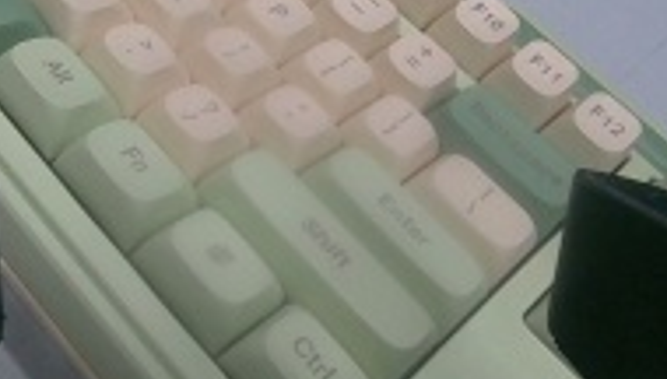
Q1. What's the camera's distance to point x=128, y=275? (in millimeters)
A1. 128 millimeters

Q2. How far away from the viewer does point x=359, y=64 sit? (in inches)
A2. 6.8 inches

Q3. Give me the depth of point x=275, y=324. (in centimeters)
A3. 12.6 centimeters

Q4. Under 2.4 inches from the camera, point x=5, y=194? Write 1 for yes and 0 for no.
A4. 0

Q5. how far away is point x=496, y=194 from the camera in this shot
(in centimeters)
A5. 16.6 centimeters

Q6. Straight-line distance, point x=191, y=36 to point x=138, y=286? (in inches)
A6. 2.4 inches

